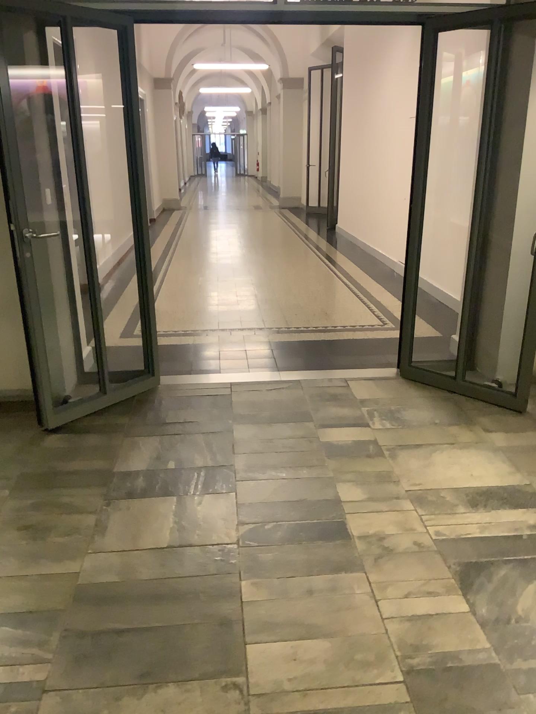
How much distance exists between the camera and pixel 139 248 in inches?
140

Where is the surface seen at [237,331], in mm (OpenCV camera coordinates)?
(-241, -141, 4836)

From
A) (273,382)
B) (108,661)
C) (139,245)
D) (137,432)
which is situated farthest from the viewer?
(273,382)

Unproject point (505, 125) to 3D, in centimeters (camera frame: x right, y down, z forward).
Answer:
(139, -131, 347)

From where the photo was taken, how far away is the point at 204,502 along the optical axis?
2592mm

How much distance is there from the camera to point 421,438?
3139 mm

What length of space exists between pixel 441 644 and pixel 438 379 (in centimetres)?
211

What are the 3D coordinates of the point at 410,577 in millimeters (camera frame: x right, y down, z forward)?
(513, 816, 2123)

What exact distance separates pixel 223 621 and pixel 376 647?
49cm

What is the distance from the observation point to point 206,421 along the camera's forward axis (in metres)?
3.32

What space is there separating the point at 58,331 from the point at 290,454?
5.15 ft

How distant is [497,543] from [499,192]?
2.22 m

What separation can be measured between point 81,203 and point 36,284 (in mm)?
758

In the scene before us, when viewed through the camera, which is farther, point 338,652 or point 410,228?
point 410,228

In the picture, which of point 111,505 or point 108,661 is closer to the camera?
point 108,661

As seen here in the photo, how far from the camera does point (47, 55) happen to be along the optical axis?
10.5 ft

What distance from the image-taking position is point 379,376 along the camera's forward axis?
3.94m

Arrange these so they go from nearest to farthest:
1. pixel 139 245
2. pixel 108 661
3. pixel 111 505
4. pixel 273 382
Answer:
pixel 108 661 < pixel 111 505 < pixel 139 245 < pixel 273 382

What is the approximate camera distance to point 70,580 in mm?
2131

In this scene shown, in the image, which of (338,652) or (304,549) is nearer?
(338,652)

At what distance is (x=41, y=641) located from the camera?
187 cm

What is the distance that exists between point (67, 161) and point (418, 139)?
208 centimetres

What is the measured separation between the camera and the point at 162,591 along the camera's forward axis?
207 cm
